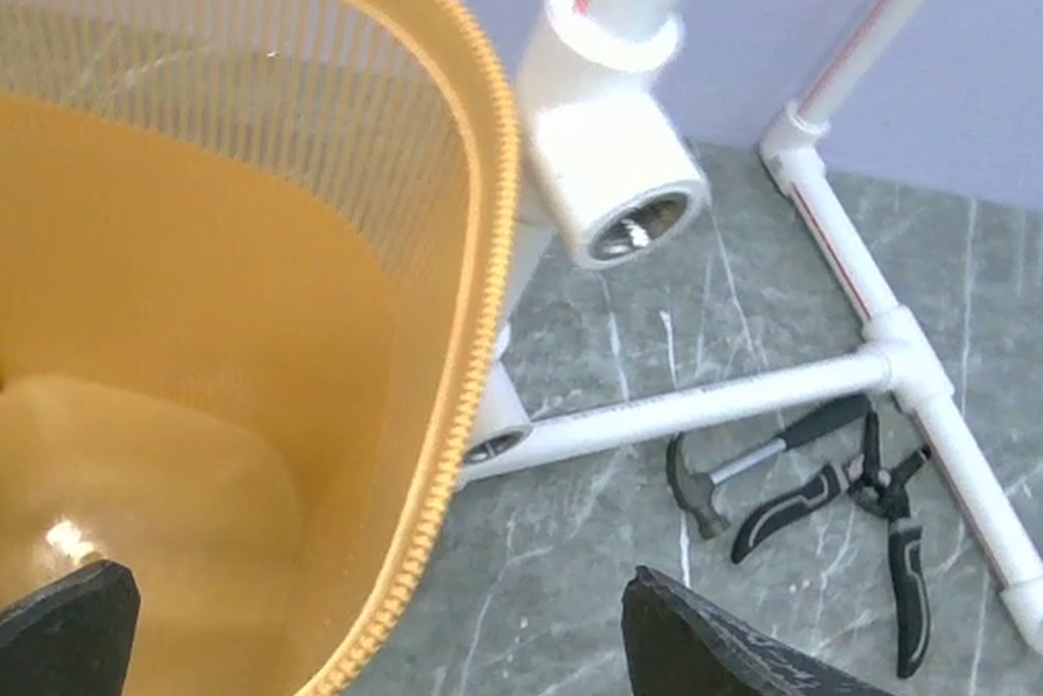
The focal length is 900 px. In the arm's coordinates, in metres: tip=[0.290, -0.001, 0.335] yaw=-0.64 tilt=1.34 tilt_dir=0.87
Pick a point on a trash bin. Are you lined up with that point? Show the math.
Trash bin: at (21, 251)
Going straight down, the gripper lands at: (350, 622)
Gap right in the picture ≈ -0.127 m
Gap up in the picture ≈ 0.209 m
Picture right, in the arm's axes = (cos(yaw), sin(yaw)) = (cos(-0.64), sin(-0.64)) = (0.802, -0.597)
Picture up, in the arm's axes = (-sin(yaw), cos(yaw)) = (0.597, 0.802)
Move = gap right × picture right + gap up × picture up = -0.127 × (0.802, -0.597) + 0.209 × (0.597, 0.802) = (0.023, 0.243) m
Goal = tip + move = (0.290, -0.001) + (0.023, 0.243) = (0.313, 0.242) m
Distance to move = √(0.023² + 0.243²) = 0.244 m
Lined up (within 0.02 m)? 0.244 ≥ 0.02, so no
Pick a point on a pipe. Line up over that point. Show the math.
Pipe: at (630, 423)
Going straight down, the gripper lands at: (350, 622)
Gap right in the picture ≈ 0.202 m
Gap up in the picture ≈ 0.208 m
Picture right, in the arm's axes = (cos(yaw), sin(yaw)) = (cos(-0.64), sin(-0.64)) = (0.802, -0.597)
Picture up, in the arm's axes = (-sin(yaw), cos(yaw)) = (0.597, 0.802)
Move = gap right × picture right + gap up × picture up = 0.202 × (0.802, -0.597) + 0.208 × (0.597, 0.802) = (0.286, 0.046) m
Goal = tip + move = (0.290, -0.001) + (0.286, 0.046) = (0.576, 0.045) m
Distance to move = √(0.286² + 0.046²) = 0.290 m
Lined up to begin with (within 0.02 m)? 0.290 ≥ 0.02, so no
